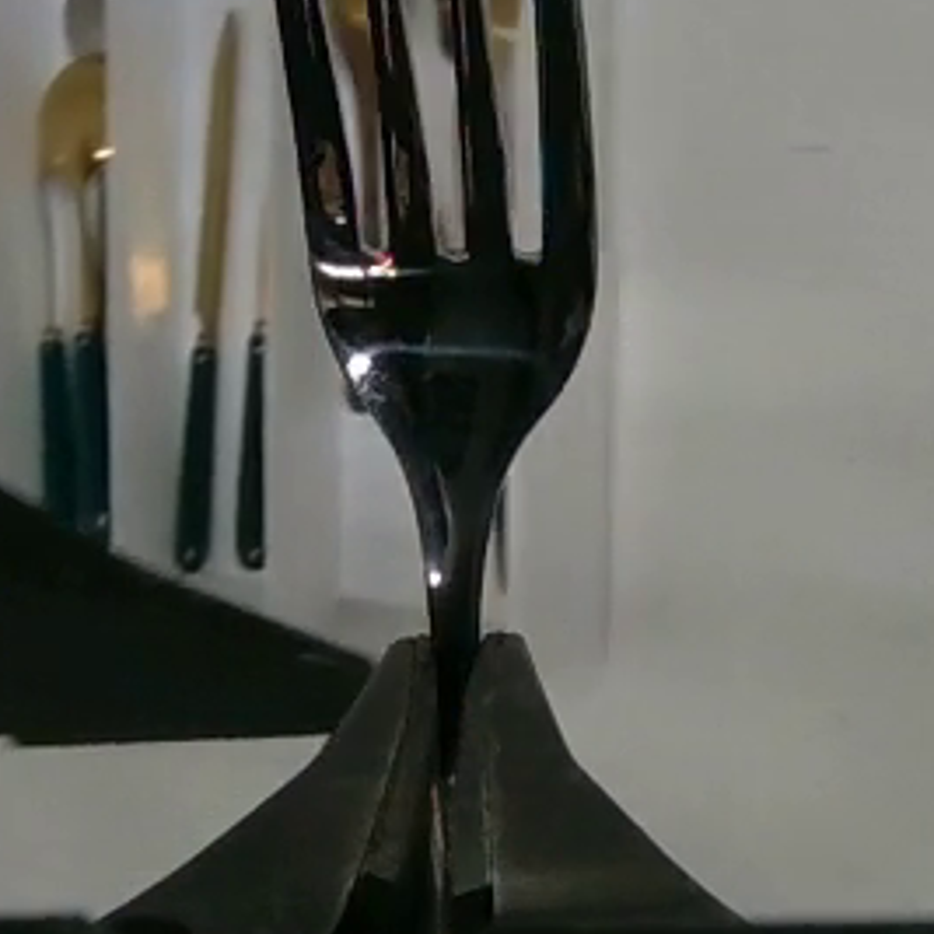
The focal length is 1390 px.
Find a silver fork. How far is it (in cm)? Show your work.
Position in the image: (456, 344)
Edge pixels: (311, 272), (592, 233)
Size in the image = sqrt((592 - 311)^2 + (272 - 233)^2) = 284 px
Real size ≈ 3.0 cm
Depth = focal length * real size / size in the image = 1390 * 3.0 / 284 = 14.7 cm
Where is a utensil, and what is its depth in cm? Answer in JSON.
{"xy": [194, 519], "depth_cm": 49.7}
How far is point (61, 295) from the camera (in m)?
0.53
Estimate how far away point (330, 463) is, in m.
0.46
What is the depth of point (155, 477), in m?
0.50
